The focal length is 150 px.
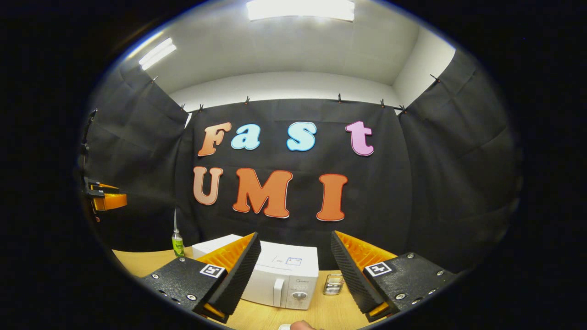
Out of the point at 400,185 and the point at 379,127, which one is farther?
the point at 379,127

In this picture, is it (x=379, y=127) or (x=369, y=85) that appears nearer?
(x=379, y=127)

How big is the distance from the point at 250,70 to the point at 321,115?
2195 millimetres

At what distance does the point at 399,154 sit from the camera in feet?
2.514

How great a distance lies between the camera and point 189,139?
98.7cm

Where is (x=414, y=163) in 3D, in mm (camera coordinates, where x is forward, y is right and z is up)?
(707, 770, 35)

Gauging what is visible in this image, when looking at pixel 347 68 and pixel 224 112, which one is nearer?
pixel 224 112

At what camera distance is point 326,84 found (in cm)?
184.7

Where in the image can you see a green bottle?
(177, 243)

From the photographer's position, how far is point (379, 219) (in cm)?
67.0

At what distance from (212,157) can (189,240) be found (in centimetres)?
71.2

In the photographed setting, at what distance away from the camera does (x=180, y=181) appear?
869 mm

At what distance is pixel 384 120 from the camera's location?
2.869 feet

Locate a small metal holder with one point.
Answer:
[333, 284]

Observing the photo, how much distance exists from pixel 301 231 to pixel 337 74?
8.565ft

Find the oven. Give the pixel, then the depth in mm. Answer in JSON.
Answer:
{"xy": [279, 275], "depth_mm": 291}

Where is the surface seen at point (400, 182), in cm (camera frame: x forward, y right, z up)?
(70.8, 63.2, -9.5)

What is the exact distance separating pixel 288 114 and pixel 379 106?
736 millimetres

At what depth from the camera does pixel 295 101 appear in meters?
1.006

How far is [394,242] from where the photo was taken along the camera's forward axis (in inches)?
23.60
